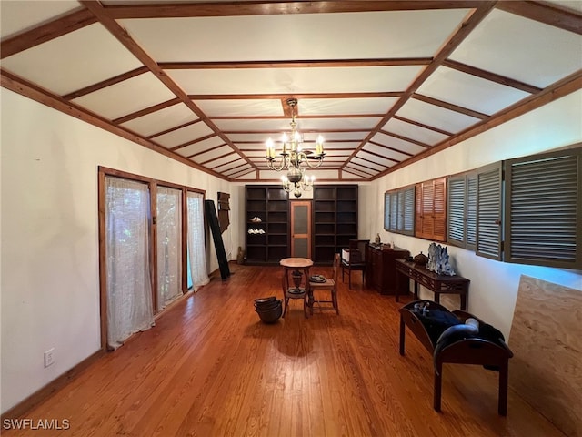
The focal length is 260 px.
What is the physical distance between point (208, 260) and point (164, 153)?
2839 millimetres

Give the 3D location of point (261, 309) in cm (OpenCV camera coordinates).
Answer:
(-39, 122, 350)

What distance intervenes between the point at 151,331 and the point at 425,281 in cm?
359

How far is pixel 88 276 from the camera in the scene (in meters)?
2.59

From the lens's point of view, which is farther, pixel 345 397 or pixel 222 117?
pixel 222 117

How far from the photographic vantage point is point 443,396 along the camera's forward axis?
2.18 m

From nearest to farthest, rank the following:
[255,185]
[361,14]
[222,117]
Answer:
1. [361,14]
2. [222,117]
3. [255,185]

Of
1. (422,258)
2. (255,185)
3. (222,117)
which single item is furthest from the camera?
(255,185)

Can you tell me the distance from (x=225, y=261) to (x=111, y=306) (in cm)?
331

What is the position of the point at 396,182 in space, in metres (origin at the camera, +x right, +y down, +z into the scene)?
(2.25, -0.77, 5.64)

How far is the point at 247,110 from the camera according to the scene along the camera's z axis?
3121mm

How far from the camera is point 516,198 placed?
2.13 meters

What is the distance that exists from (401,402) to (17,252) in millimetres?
3125

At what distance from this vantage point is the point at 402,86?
2525 mm

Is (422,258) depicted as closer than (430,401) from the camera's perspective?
No

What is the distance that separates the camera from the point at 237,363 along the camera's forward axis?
2.63m

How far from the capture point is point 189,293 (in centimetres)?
488

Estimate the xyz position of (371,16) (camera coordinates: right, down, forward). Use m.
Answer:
(0.49, -1.24, 1.61)

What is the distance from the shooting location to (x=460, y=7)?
152 cm

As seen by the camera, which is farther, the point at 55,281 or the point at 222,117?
the point at 222,117

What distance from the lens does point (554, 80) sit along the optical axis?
6.49 feet

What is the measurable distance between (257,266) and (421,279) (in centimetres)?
480

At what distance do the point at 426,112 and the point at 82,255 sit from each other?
12.7 ft
